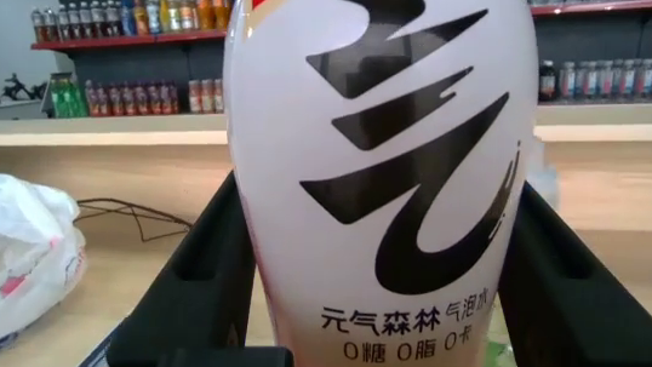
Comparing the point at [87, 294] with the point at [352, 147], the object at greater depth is the point at [87, 294].
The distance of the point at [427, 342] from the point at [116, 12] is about 94 inches.
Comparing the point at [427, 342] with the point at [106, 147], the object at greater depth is the point at [106, 147].
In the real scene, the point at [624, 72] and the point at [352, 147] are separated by 86 inches, point to point.
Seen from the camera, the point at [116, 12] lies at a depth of 79 inches.
